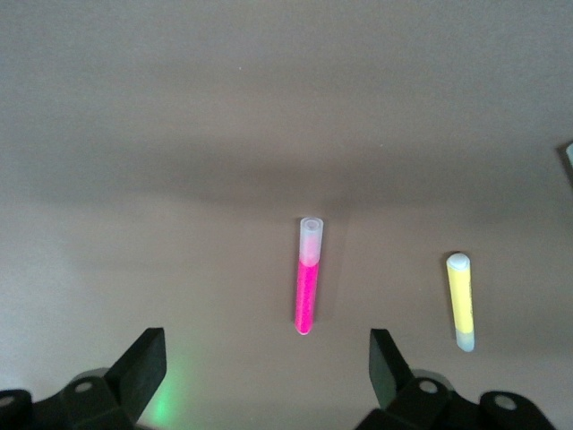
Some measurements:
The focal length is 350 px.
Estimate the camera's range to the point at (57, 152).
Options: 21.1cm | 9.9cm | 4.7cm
21.1cm
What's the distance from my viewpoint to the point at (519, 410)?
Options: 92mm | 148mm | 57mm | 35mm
92mm
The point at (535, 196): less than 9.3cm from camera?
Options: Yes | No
No
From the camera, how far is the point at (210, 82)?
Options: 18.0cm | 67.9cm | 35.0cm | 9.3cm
18.0cm
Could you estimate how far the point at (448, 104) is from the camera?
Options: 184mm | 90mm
184mm
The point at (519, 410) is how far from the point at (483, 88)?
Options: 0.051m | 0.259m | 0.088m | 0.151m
0.151m
